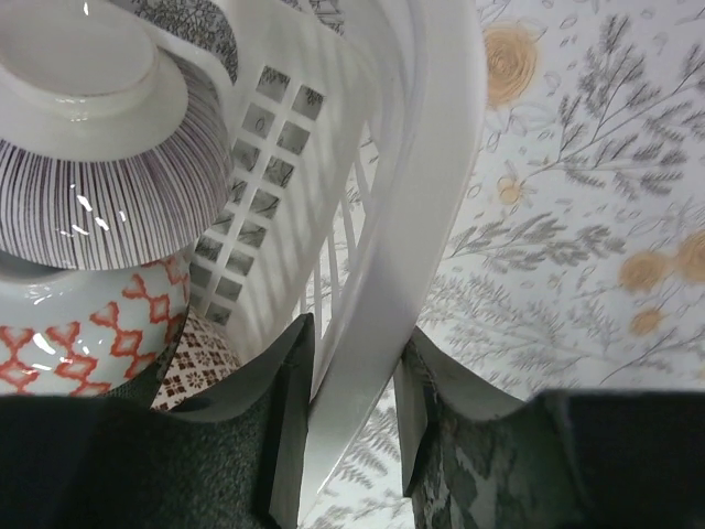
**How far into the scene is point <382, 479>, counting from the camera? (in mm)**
347mm

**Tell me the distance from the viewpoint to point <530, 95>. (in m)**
0.235m

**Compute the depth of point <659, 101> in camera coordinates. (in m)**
0.235m

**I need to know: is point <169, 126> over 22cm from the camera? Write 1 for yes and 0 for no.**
0

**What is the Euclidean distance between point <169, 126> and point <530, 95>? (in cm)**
18.7cm

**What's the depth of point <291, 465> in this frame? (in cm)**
10.7cm

